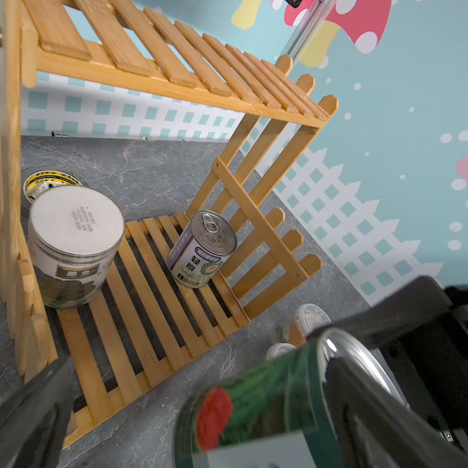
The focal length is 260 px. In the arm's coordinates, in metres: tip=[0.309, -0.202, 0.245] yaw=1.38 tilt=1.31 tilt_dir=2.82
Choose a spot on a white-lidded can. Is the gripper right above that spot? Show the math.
White-lidded can: pixel (76, 226)
Spot straight below the gripper: (89, 463)
Gap right in the picture ≈ -0.072 m
Gap up in the picture ≈ 0.143 m
Picture right, in the arm's axes = (cos(yaw), sin(yaw)) = (cos(1.38), sin(1.38)) = (0.190, 0.982)
Picture up, in the arm's axes = (-sin(yaw), cos(yaw)) = (-0.982, 0.190)
Move = gap right * picture right + gap up * picture up = -0.072 * (0.190, 0.982) + 0.143 * (-0.982, 0.190) = (-0.154, -0.044) m
Goal = tip + move = (0.309, -0.202) + (-0.154, -0.044) = (0.155, -0.246) m
Distance to move = sqrt((-0.154)^2 + (-0.044)^2) = 0.160 m
Lined up (within 0.02 m)? 0.160 >= 0.02, so no
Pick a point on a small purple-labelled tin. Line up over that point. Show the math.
Small purple-labelled tin: pixel (207, 247)
Spot straight below the gripper: (89, 463)
Gap right in the picture ≈ 0.078 m
Gap up in the picture ≈ 0.196 m
Picture right, in the arm's axes = (cos(yaw), sin(yaw)) = (cos(1.38), sin(1.38)) = (0.190, 0.982)
Picture up, in the arm's axes = (-sin(yaw), cos(yaw)) = (-0.982, 0.190)
Move = gap right * picture right + gap up * picture up = 0.078 * (0.190, 0.982) + 0.196 * (-0.982, 0.190) = (-0.178, 0.114) m
Goal = tip + move = (0.309, -0.202) + (-0.178, 0.114) = (0.131, -0.088) m
Distance to move = sqrt((-0.178)^2 + 0.114^2) = 0.211 m
Already lined up (within 0.02 m)? 0.211 >= 0.02, so no
